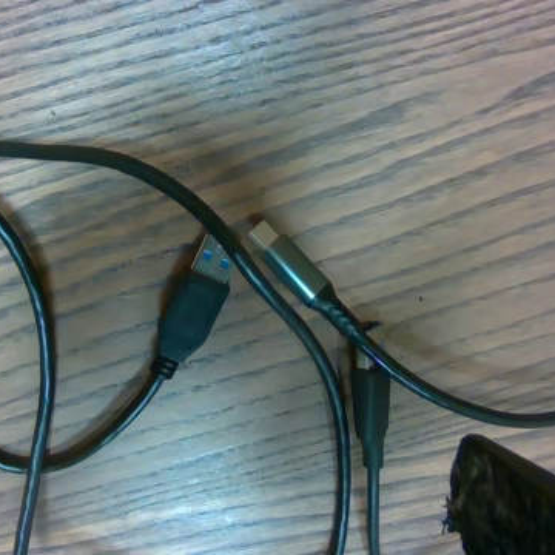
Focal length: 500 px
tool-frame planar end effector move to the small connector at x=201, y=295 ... left: 0.3 cm / up: 0.2 cm
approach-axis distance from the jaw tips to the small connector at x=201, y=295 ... 6.5 cm
